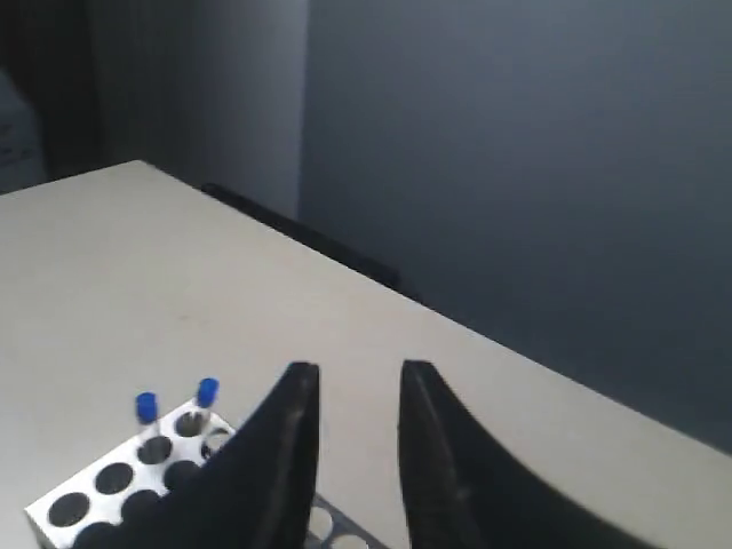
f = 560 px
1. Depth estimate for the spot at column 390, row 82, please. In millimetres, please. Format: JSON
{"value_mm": 937}
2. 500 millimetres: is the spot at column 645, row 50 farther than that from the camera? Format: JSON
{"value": true}
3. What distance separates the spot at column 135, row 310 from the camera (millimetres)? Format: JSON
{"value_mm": 594}
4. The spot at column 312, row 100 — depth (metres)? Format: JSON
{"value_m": 1.085}
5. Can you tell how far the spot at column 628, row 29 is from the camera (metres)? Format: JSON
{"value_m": 0.665}
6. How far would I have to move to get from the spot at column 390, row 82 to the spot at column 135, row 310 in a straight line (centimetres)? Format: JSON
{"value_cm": 56.1}
